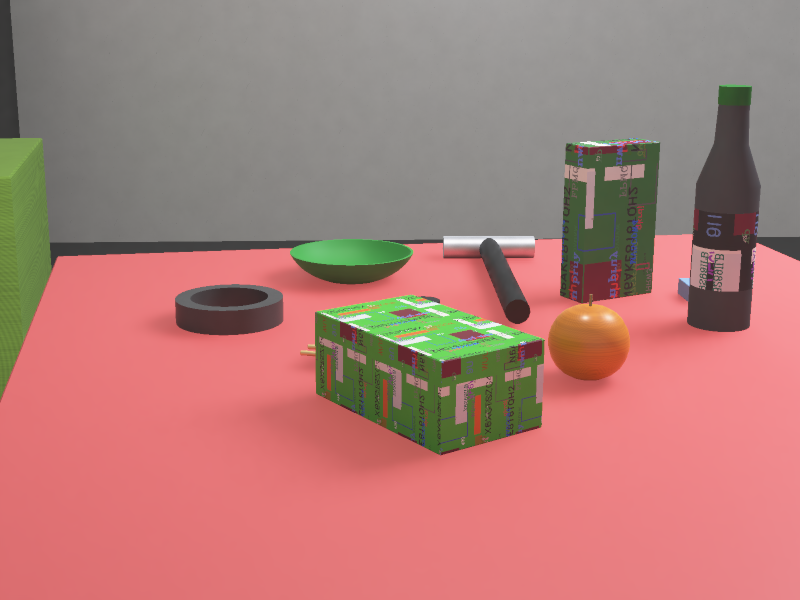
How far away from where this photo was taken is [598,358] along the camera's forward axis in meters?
0.981

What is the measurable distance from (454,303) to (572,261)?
13.2 centimetres

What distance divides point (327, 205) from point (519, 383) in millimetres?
3773

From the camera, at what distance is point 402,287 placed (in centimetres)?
132.4

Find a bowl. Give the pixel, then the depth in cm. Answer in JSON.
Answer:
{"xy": [351, 256], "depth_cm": 141.6}

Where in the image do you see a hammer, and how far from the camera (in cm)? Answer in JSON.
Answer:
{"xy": [497, 266], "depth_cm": 131.7}

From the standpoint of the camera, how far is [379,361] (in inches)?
35.15

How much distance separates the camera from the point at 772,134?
15.232 ft

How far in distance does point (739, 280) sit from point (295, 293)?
460 millimetres

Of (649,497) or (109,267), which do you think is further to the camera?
(109,267)

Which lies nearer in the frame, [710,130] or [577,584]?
[577,584]

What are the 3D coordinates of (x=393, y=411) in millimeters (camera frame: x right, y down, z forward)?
(-5, 82, 887)

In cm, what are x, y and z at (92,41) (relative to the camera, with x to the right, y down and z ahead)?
(-112.4, -94.5, 440.8)

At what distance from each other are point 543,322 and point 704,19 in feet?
11.937

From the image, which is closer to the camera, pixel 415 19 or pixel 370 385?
pixel 370 385

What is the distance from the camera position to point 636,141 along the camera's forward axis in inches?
49.81

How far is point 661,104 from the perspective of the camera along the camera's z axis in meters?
4.589

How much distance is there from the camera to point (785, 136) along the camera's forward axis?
15.249 ft

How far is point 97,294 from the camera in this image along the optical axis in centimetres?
128.9
